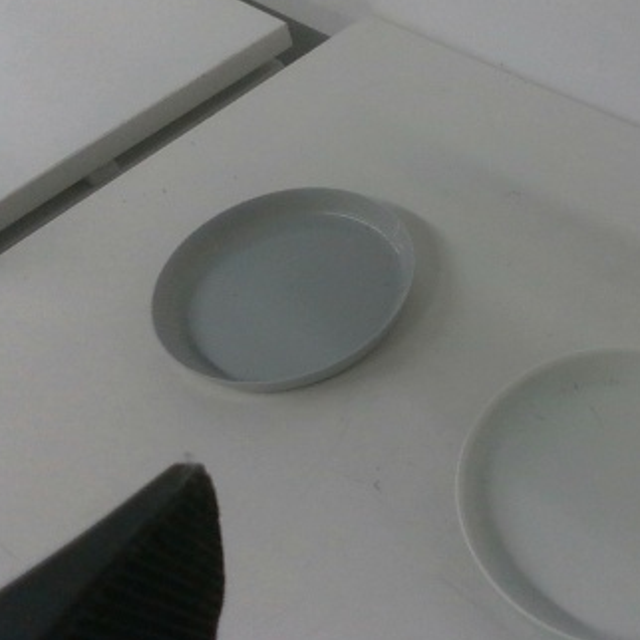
Input: I'm curious how wide the grey bowl at column 287, row 285 is. Reply in plain English.
Output: The span of the grey bowl at column 287, row 285 from edge to edge is 181 mm.
Input: For the log: distance between the white bowl at column 625, row 493 and the grey bowl at column 287, row 285? Reply in plain English.
Output: The straight-line distance between the white bowl at column 625, row 493 and the grey bowl at column 287, row 285 is 273 mm.
